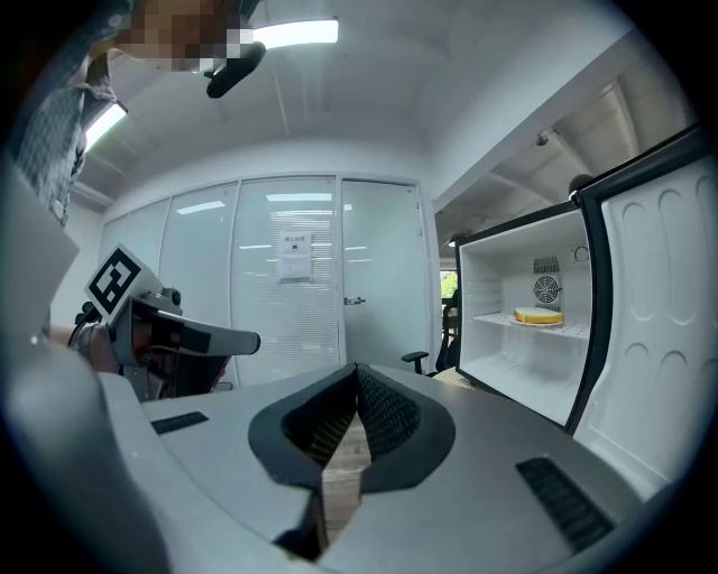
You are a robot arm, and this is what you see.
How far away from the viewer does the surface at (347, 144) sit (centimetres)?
Somewhere near 165.8 centimetres.
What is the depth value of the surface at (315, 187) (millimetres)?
1599 millimetres, roughly.
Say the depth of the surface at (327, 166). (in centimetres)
Roughly 161.5 centimetres from the viewpoint.
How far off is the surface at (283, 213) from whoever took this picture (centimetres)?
Close to 153.7 centimetres.
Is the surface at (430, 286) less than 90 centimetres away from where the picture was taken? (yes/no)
no
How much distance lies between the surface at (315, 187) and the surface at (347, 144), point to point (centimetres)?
Around 71.1 centimetres.
